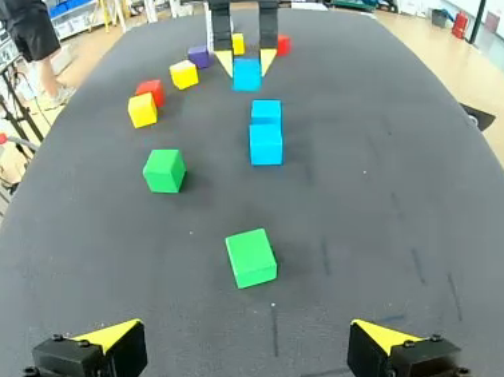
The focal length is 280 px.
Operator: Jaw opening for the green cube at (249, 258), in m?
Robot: ~0.031 m
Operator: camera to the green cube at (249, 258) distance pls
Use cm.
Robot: ~19.4 cm
